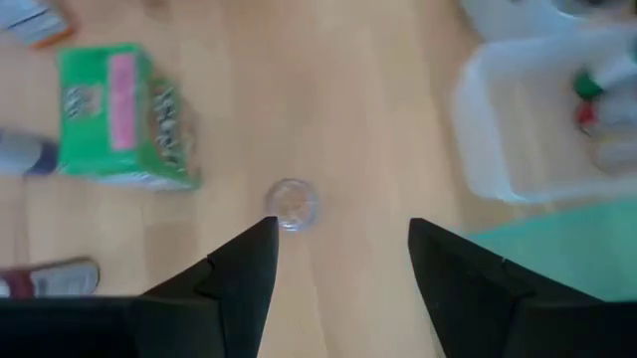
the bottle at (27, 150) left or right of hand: left
